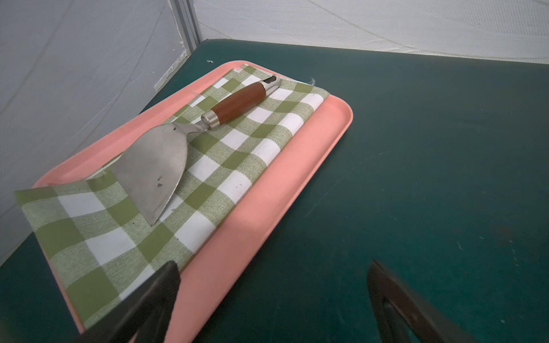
**Question:** In the photo, is the pink tray @ 326,134 right or left of the metal spatula @ 157,166?
**Answer:** right

**Question:** Would a 44 millimetres advance along the gripper axis move the fingertips beyond the level of the metal spatula @ 157,166? True or false?
**Answer:** false

